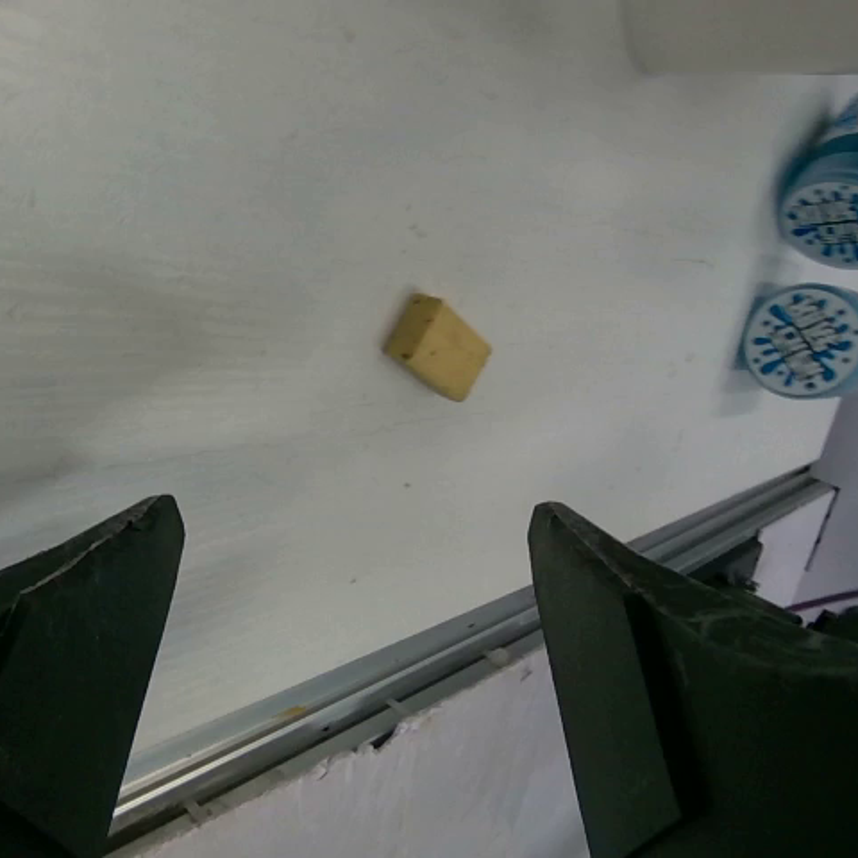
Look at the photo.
How far in front of the end effector tip, along its axis, is the small yellow block? Give it in cm. Leave out the unit. 7.6
How far to the side of the end effector does the small yellow block lie? Give it in cm. Leave out the unit. Use signs: + is left. -2.2
